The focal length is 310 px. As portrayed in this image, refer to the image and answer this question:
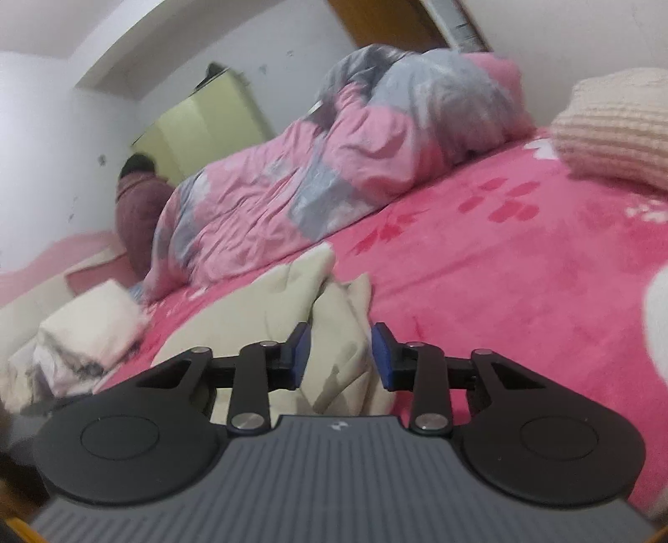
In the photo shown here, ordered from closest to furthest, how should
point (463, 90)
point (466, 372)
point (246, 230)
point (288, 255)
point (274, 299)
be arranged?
point (466, 372)
point (274, 299)
point (463, 90)
point (288, 255)
point (246, 230)

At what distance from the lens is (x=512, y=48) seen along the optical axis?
48.83 inches

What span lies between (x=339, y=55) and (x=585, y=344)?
2788mm

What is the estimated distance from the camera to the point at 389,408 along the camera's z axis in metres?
0.139

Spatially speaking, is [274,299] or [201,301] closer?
[274,299]

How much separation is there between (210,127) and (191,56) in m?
0.954

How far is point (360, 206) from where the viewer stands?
23.19 inches

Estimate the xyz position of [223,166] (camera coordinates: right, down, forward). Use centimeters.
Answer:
(-41.0, -31.9, 101.3)

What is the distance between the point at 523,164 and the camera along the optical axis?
409mm

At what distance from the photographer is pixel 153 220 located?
4.209 ft

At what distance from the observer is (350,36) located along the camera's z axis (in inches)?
78.23

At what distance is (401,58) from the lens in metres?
0.742

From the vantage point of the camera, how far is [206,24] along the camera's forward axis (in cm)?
209.6

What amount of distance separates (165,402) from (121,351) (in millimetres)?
746

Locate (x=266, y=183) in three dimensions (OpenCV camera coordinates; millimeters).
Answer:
(-228, -228, 928)

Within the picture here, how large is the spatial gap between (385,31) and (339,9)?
0.412 meters

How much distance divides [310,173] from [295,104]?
2.118m

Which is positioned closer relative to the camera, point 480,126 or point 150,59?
point 480,126

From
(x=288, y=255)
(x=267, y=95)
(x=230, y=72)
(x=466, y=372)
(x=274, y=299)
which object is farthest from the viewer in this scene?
(x=267, y=95)

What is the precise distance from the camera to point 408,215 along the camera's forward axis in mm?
482

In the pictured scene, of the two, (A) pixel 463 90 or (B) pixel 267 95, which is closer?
(A) pixel 463 90

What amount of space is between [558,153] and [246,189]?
2.895 ft

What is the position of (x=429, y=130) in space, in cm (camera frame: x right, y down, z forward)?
(17.2, -24.0, 54.2)
